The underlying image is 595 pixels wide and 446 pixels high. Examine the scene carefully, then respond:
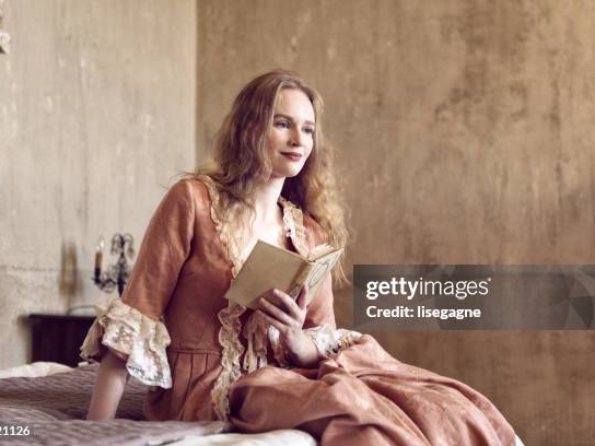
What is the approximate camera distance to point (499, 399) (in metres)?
5.48

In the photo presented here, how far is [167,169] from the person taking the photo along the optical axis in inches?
233

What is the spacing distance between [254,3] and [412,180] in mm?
1780

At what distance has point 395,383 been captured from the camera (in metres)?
1.86

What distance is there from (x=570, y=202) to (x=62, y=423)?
4416mm

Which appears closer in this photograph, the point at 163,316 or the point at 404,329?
the point at 163,316

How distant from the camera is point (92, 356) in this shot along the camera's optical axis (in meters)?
1.89

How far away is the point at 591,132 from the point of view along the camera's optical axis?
17.9ft

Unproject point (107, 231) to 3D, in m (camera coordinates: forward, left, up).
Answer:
(5.13, 1.14, -0.05)

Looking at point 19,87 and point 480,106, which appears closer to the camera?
point 19,87

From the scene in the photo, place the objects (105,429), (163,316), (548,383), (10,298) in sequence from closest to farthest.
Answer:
(105,429), (163,316), (10,298), (548,383)

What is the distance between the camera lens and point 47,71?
4.56 meters

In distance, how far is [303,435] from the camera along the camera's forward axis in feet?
5.37

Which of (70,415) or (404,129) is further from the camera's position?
(404,129)

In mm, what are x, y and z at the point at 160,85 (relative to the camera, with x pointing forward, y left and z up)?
(5839, 943, 943)

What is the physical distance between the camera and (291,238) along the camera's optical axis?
2.16 meters

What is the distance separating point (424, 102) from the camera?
5.75 meters

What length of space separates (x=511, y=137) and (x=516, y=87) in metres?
0.33

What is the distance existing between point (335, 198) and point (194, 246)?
1.55ft

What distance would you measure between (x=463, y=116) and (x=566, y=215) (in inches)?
36.5

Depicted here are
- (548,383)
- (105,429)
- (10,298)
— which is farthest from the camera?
(548,383)

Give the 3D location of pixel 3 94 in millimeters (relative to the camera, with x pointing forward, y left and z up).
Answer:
(4204, 1454, 636)

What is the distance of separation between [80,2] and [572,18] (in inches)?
122
